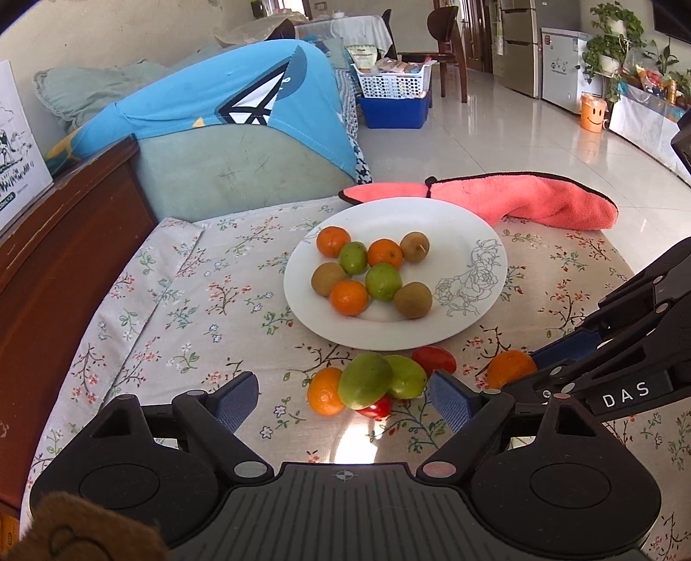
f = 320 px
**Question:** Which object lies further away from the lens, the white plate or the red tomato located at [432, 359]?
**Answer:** the white plate

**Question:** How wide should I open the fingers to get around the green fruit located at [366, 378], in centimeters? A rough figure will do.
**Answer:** 3cm

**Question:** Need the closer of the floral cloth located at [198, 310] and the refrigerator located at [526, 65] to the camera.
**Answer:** the floral cloth

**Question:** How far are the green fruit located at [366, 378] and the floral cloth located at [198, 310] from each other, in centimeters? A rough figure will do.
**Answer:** 21cm

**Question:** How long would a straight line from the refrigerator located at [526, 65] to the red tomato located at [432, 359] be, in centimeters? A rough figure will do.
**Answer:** 331cm

